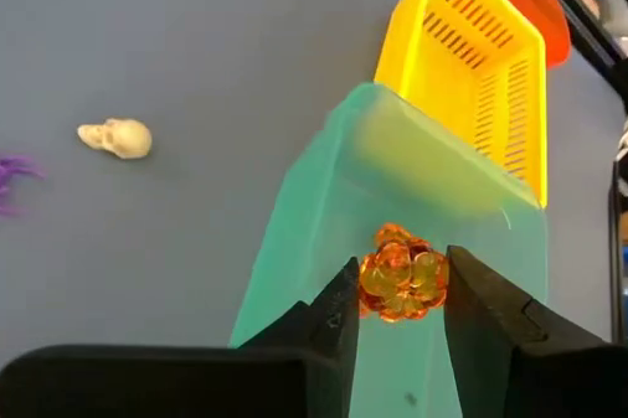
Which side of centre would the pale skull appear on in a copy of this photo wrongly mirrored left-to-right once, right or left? right
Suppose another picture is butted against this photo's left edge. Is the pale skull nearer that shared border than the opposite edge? yes
